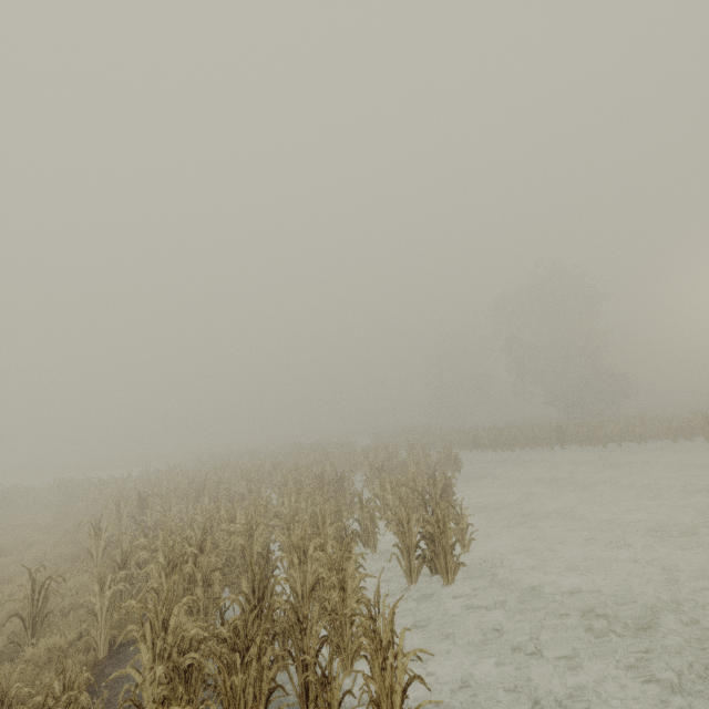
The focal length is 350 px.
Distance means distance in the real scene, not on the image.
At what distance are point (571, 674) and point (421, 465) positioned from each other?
34.5 ft

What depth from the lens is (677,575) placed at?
24.6ft

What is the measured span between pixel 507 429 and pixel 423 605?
2220 centimetres

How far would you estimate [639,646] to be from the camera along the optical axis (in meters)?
5.54

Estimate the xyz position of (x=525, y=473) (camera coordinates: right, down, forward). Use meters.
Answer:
(9.03, 6.28, 18.70)

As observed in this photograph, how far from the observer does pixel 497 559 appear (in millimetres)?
8992

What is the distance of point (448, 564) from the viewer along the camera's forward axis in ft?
25.3

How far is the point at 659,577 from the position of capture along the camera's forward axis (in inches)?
295

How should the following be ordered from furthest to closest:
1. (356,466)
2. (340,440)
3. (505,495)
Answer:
1. (340,440)
2. (356,466)
3. (505,495)

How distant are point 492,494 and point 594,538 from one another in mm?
5583

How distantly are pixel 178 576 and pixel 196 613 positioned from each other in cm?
69

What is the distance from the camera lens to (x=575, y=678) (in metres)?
5.00

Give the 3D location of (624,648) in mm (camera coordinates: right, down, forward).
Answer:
(4194, 4573, 5512)

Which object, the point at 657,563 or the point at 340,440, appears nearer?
the point at 657,563

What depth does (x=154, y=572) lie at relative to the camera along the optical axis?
6250 millimetres

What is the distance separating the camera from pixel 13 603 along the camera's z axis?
7.36 meters

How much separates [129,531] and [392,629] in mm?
10329

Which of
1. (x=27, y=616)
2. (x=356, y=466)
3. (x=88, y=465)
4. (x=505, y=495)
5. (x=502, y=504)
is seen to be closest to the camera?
(x=27, y=616)

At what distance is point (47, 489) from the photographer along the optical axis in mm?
22766

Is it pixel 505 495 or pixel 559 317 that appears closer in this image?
pixel 505 495

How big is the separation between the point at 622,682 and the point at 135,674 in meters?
6.21

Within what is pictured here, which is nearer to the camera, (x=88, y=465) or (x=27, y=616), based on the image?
(x=27, y=616)
